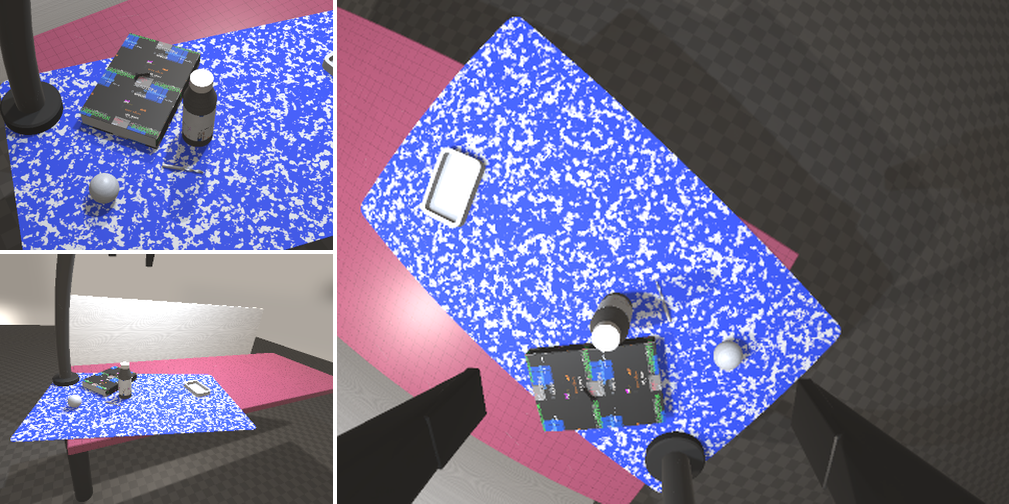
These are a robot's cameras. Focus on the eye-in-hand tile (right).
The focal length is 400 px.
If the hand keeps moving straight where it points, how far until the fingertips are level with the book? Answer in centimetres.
The fingertips would come level with the book after a forward move of 37.1cm.
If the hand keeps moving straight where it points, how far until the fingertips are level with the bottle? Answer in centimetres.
The fingertips would come level with the bottle after a forward move of 29.5cm.
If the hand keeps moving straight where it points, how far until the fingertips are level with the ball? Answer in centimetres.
The fingertips would come level with the ball after a forward move of 36.8cm.
